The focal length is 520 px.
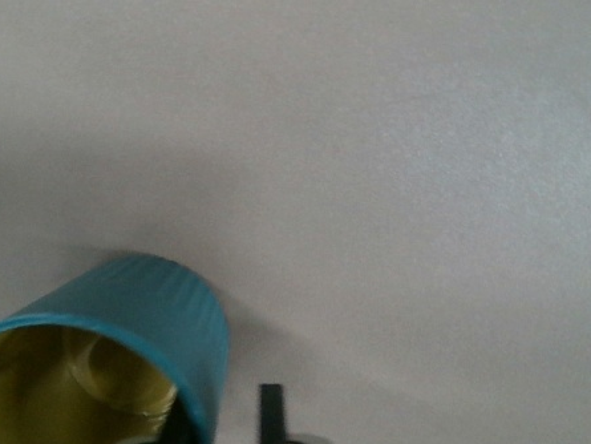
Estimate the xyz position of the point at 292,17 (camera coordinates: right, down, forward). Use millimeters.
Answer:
(-1, -83, 208)

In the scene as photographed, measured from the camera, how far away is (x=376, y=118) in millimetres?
214

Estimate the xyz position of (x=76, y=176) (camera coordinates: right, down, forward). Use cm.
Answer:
(-9.4, -2.0, 21.5)

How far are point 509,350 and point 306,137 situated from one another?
0.127 meters

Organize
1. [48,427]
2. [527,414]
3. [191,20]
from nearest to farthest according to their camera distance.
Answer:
[48,427] → [191,20] → [527,414]

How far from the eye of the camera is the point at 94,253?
0.219 meters

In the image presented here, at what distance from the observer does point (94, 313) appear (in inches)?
5.46

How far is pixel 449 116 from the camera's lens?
0.702 feet

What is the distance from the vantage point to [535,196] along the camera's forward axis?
21.8cm

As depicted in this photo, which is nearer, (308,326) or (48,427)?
(48,427)

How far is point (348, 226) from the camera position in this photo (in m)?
0.219

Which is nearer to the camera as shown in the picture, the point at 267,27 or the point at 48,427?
the point at 48,427

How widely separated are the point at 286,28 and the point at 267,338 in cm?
13.1

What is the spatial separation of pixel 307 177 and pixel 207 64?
2.44 inches

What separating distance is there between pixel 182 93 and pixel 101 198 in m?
0.057

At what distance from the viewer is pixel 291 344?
225 millimetres

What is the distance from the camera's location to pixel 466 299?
0.224 metres

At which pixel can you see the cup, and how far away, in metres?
(149,310), 0.154 metres
